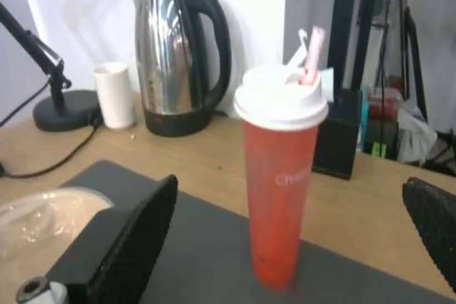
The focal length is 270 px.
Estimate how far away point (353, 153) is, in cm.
48.7
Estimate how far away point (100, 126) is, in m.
0.620
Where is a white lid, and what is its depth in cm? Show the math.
Location: (271, 100)
Opposite edges: (236, 90), (327, 106)
Span in the image = sqrt((327 - 236)^2 + (106 - 90)^2) = 92 px
Actual span ≈ 8.6 cm
Depth = focal length * actual span / span in the image = 270 * 8.6 / 92 = 25.2 cm
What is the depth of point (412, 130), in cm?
173.9
